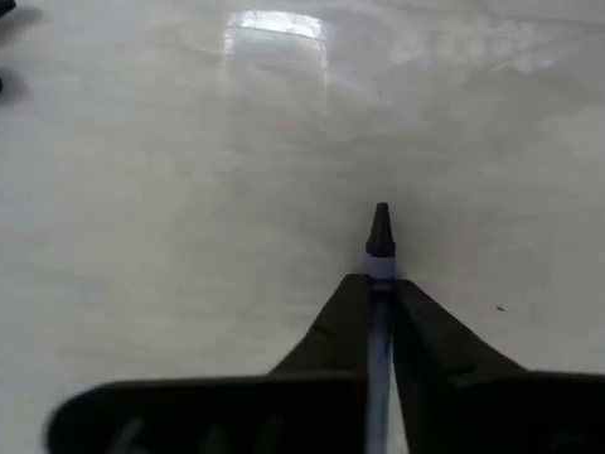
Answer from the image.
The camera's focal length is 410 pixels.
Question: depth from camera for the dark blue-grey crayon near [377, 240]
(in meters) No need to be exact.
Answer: 0.09 m

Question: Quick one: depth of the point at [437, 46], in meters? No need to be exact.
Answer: 0.08 m

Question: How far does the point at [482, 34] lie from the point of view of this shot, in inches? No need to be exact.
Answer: 3 in

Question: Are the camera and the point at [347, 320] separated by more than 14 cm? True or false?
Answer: false

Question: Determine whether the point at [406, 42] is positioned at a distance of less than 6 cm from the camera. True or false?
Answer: false

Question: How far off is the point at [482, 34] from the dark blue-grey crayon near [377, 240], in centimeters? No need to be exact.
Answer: 5 cm

